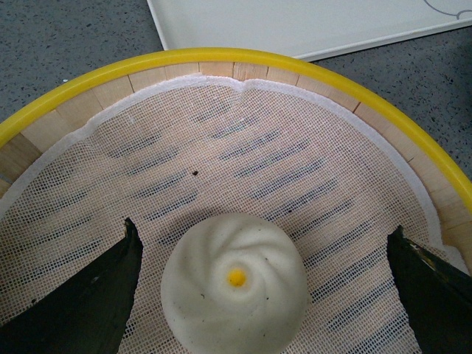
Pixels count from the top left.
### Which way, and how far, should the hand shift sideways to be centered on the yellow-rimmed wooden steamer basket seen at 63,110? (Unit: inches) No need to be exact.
left by 3 inches

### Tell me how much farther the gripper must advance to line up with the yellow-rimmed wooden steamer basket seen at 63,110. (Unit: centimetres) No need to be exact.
5 centimetres

